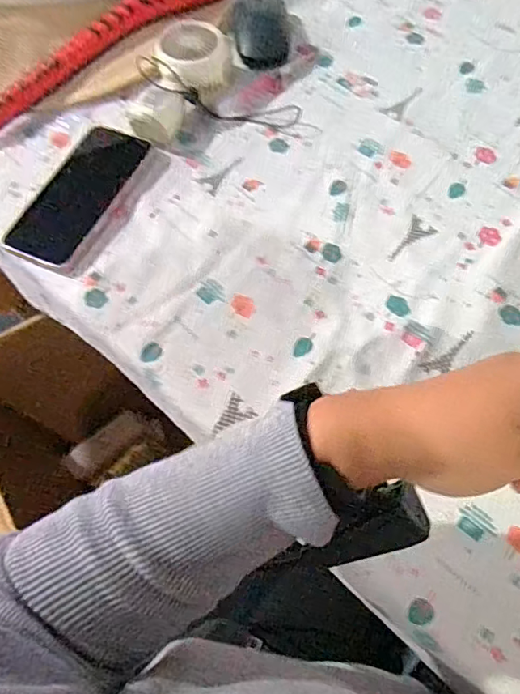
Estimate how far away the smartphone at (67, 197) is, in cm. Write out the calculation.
Edges: (122, 133), (30, 258)
Actual size across the line of sight: about 14.1 cm
Size in the image = sqrt((122 - 30)^2 + (258 - 133)^2) = 155 px
Focal length: about 530 px
Distance = focal length * actual size / size in the image = 530 * 14.1 / 155 = 48.2 cm
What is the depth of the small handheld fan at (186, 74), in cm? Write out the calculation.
Edges: (224, 32), (131, 129)
Actual size across the line of sight: about 12.9 cm
Size in the image = sqrt((224 - 131)^2 + (129 - 32)^2) = 134 px
Distance = focal length * actual size / size in the image = 530 * 12.9 / 134 = 51.0 cm
